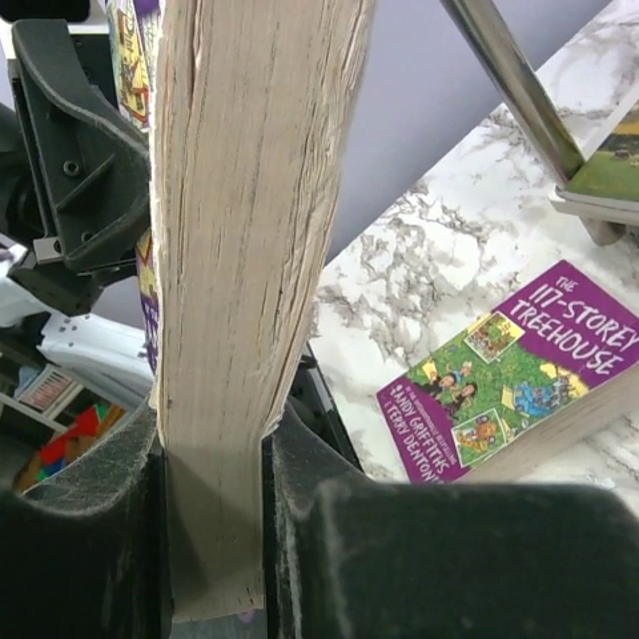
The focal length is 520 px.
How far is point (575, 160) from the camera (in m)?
0.38
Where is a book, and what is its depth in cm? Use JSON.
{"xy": [559, 360], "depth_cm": 37.6}
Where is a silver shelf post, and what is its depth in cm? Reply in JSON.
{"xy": [533, 100], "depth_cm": 35.6}
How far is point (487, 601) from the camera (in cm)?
2.9
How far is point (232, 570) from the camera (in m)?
0.10
